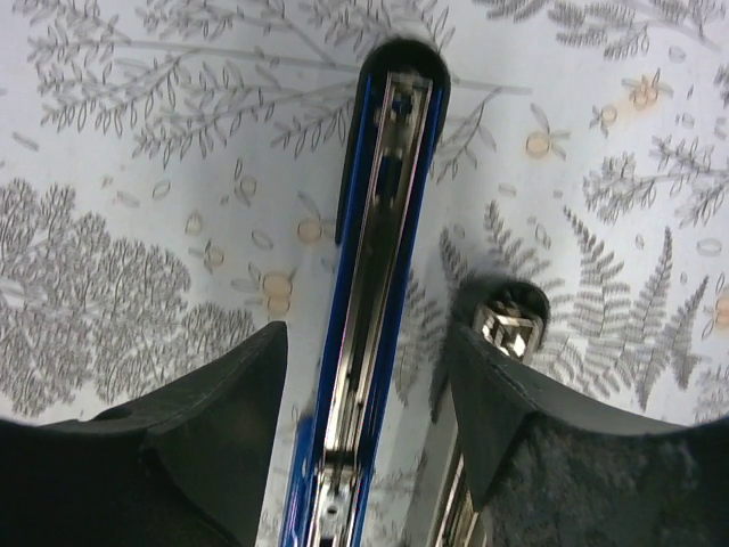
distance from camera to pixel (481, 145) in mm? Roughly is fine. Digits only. 159
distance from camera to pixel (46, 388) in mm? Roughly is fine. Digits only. 170
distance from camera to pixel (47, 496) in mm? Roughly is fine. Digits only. 44
